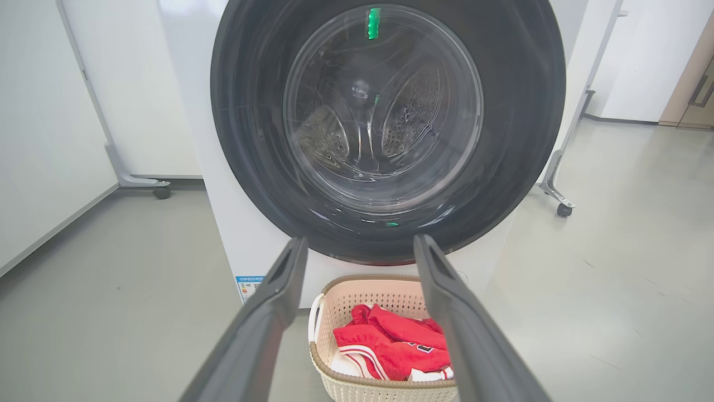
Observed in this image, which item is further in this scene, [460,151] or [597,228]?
[597,228]

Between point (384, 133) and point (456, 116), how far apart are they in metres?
0.115

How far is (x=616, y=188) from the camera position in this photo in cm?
132.1

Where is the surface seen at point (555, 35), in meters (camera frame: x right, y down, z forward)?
(0.233, -0.187, 0.311)

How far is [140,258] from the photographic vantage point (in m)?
0.766

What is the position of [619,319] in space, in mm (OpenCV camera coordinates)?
(642, 306, 640)

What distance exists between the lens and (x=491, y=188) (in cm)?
42.8

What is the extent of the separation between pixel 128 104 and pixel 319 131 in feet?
2.913

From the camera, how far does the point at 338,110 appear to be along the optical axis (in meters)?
0.437

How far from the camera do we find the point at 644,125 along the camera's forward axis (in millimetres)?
2708

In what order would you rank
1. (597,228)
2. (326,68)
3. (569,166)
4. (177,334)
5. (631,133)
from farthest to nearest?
(631,133), (569,166), (597,228), (177,334), (326,68)

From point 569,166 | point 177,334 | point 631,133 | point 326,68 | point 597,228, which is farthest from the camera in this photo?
point 631,133

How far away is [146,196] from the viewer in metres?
1.070

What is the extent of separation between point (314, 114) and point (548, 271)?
0.804 m

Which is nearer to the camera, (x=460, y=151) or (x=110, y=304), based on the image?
(x=460, y=151)

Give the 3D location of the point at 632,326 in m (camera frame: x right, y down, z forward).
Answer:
(0.661, 0.317, 0.622)

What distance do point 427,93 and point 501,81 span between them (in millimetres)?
102

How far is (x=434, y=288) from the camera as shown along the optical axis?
78mm

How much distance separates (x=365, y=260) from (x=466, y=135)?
10.32 inches

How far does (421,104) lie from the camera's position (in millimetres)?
431

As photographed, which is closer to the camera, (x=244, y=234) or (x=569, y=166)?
(x=244, y=234)

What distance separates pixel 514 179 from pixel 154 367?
0.717 m

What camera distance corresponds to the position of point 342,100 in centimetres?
42.9
